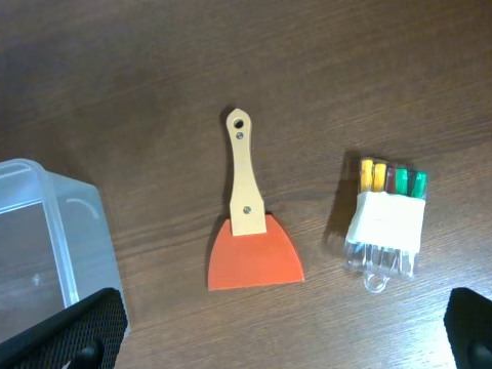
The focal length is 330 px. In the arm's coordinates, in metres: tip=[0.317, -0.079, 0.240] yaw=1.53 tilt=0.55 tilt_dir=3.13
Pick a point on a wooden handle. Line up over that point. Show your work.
Wooden handle: at (250, 226)
Spot straight below the gripper: (284, 247)
Offset right in the picture ≈ -0.033 m
Offset up in the picture ≈ 0.021 m
Picture right, in the arm's axes = (cos(yaw), sin(yaw)) = (cos(1.53), sin(1.53)) = (0.041, 0.999)
Picture up, in the arm's axes = (-sin(yaw), cos(yaw)) = (-0.999, 0.041)
Move = offset right · picture right + offset up · picture up = -0.033 · (0.041, 0.999) + 0.021 · (-0.999, 0.041) = (-0.022, -0.032) m
Goal = tip + move = (0.317, -0.079) + (-0.022, -0.032) = (0.295, -0.111) m
Length of the move = √((-0.022)² + (-0.032)²) = 0.039 m
Already lined up (within 0.02 m)? 0.039 ≥ 0.02, so no
